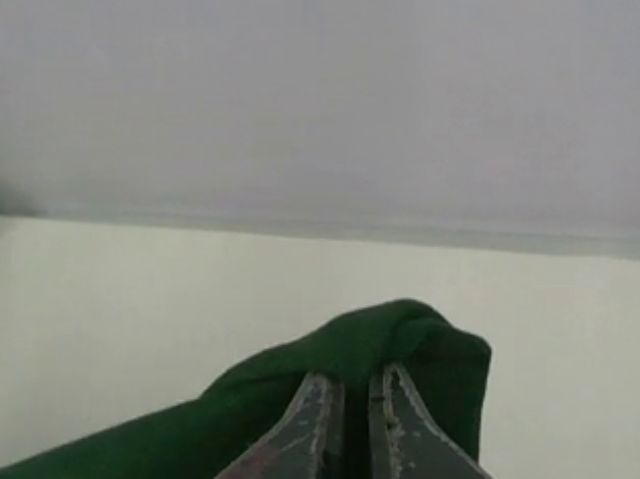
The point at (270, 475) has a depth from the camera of 9 centimeters.
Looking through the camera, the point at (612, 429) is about 64 centimeters away.
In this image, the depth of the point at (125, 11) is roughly 61 centimeters.
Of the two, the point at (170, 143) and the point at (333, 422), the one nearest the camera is the point at (333, 422).
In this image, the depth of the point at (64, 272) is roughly 81 centimeters.
